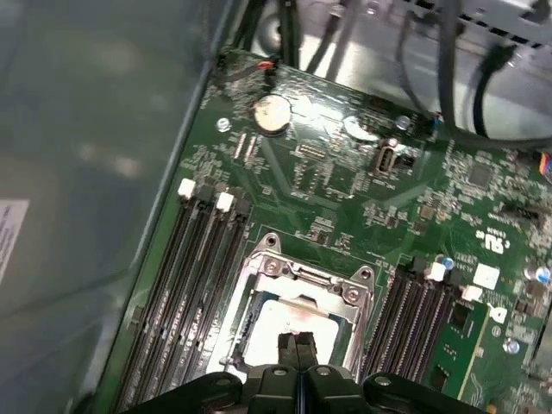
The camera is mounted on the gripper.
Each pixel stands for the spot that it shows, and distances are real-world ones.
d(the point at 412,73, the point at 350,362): 18 cm
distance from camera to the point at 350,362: 19 cm
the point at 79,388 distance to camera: 18 cm
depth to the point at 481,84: 20 cm
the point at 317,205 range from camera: 19 cm
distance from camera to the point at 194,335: 19 cm
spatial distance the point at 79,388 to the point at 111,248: 9 cm
